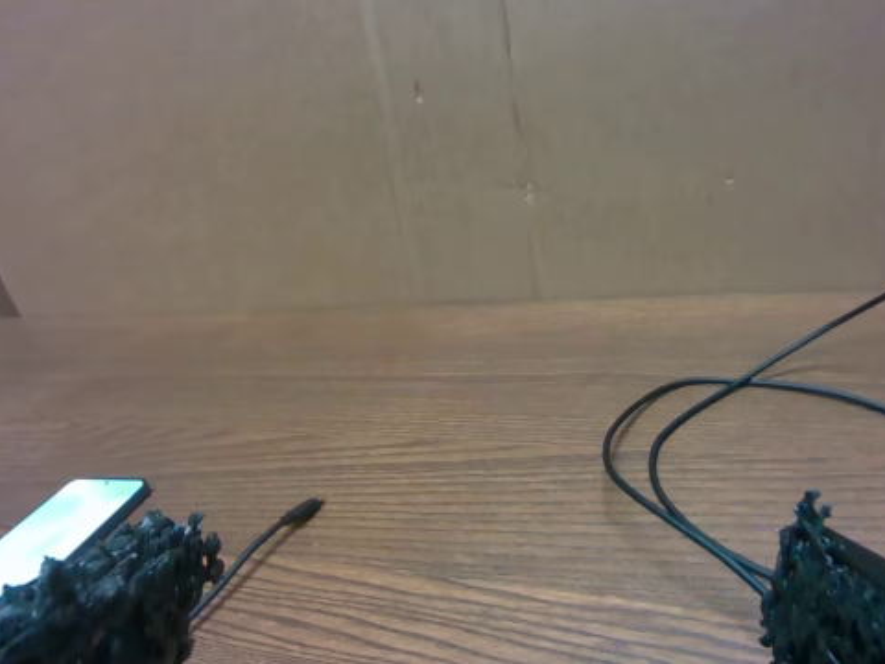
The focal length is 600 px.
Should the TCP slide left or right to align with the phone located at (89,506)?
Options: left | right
left

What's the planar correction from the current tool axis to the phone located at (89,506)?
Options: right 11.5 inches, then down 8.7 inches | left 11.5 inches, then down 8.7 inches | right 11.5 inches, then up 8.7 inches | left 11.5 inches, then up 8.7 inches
left 11.5 inches, then down 8.7 inches

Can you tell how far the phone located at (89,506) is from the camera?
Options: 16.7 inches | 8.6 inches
16.7 inches

